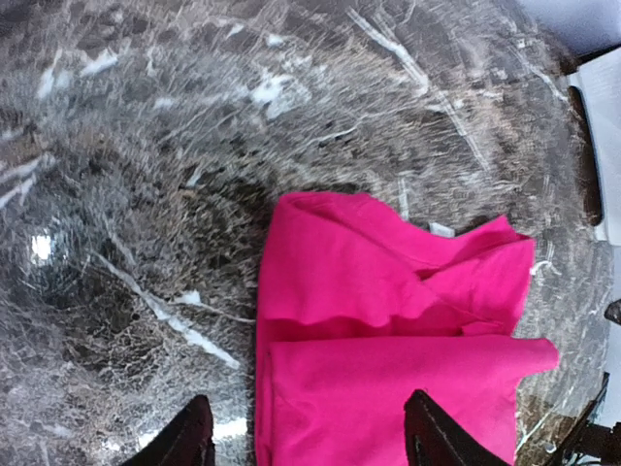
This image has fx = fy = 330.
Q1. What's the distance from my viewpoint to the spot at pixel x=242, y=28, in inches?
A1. around 6.2 in

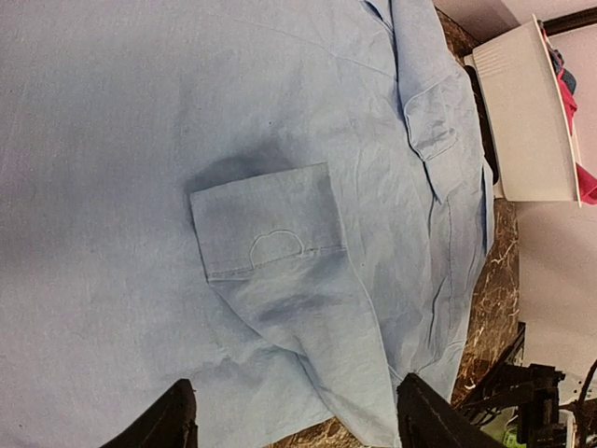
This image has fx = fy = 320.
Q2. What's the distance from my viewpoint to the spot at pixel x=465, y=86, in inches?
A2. around 15.7 in

